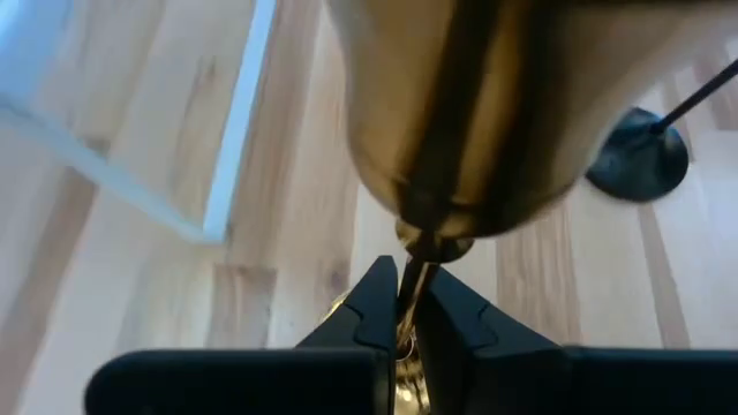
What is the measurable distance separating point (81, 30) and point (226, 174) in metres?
0.200

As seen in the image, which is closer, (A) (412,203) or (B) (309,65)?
(A) (412,203)

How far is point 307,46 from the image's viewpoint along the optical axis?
0.295 metres

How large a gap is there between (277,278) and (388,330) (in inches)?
6.85

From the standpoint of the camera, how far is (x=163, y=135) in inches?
10.52

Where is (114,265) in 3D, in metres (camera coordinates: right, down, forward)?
(-0.161, 0.034, 0.232)

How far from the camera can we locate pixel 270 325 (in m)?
0.216

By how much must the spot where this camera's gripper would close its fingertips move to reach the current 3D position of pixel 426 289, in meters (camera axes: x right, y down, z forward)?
(0.002, -0.002, -0.026)

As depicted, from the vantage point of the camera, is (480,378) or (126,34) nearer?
(480,378)

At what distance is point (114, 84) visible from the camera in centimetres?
28.6

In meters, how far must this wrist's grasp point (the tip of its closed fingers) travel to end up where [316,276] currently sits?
0.126

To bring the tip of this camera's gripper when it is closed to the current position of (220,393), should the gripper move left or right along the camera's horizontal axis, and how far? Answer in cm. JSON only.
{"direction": "left", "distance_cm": 2.5}

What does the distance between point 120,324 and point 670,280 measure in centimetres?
32.6

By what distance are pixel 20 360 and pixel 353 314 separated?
0.825ft

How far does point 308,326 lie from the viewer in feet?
0.706

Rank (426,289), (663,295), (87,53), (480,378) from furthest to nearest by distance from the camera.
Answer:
(87,53) → (663,295) → (426,289) → (480,378)

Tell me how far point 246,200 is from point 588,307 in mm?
220

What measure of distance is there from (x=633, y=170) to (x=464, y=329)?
0.757ft

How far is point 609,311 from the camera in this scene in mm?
213

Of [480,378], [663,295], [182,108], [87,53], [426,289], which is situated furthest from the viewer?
[87,53]

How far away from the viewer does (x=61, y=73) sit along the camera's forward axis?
29.2 cm

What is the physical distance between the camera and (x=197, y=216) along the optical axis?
24.2 cm

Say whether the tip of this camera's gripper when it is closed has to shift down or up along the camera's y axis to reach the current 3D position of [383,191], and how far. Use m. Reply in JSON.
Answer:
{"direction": "up", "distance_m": 0.023}

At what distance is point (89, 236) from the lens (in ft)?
0.785

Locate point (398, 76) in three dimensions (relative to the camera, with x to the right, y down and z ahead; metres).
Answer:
(0.004, -0.020, 0.057)

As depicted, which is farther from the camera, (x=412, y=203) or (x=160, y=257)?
(x=160, y=257)

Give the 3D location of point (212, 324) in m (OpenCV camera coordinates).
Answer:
(-0.093, 0.066, 0.217)
